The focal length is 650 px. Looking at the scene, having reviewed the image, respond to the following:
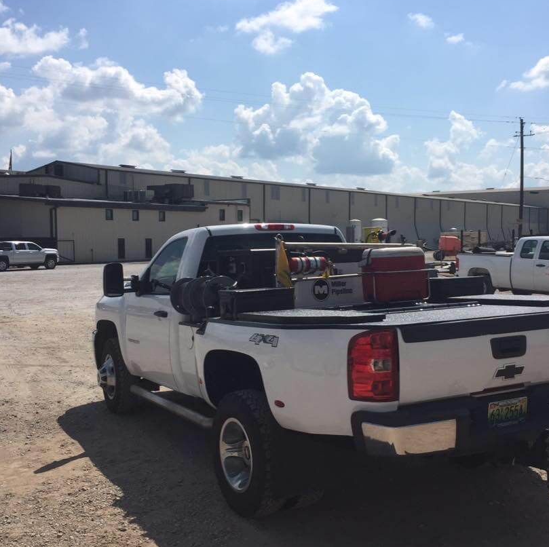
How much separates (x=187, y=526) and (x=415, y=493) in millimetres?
1670

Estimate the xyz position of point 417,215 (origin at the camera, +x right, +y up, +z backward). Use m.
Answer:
(17.18, 6.96, -77.36)

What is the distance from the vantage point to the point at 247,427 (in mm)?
4123

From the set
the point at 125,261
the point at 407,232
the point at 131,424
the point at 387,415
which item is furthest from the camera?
the point at 407,232

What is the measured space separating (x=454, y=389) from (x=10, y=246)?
122 feet

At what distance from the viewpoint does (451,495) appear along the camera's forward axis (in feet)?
15.3

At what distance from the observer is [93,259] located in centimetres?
4942

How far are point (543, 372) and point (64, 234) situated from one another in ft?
154

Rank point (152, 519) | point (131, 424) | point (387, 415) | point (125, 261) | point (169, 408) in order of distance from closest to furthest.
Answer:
point (387, 415), point (152, 519), point (169, 408), point (131, 424), point (125, 261)

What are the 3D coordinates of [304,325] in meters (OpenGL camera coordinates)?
(0.18, -0.31, -3.82)

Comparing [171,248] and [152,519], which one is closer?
[152,519]

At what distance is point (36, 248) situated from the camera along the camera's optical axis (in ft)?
127

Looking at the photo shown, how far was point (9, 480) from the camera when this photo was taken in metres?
5.19

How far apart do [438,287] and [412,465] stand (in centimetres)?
193

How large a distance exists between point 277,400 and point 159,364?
209 cm

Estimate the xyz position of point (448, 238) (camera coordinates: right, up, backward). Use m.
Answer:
(9.59, 1.93, -35.54)

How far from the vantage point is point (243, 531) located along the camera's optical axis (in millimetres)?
4154

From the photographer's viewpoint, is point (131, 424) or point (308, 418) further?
point (131, 424)

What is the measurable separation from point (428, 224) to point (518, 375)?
251 ft

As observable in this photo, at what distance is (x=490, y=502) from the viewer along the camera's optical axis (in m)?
4.51

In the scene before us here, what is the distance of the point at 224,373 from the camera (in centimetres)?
494

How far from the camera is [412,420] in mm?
3441

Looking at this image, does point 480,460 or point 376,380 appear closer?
point 376,380
